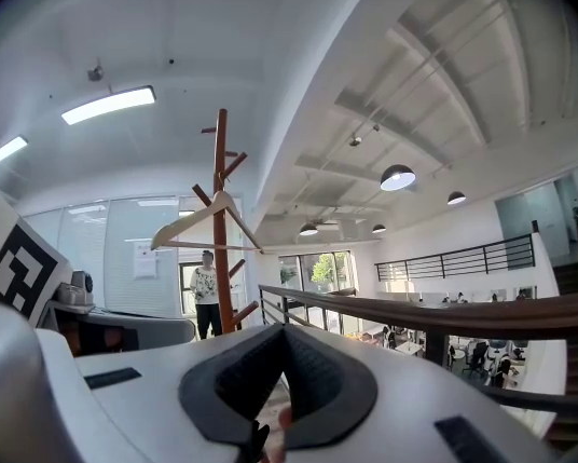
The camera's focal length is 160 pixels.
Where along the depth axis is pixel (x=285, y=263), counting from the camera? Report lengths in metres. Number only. 5.84
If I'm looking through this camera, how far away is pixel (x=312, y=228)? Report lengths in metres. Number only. 4.42
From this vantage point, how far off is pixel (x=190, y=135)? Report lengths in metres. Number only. 2.34
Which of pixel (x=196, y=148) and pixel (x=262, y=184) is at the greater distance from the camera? pixel (x=196, y=148)
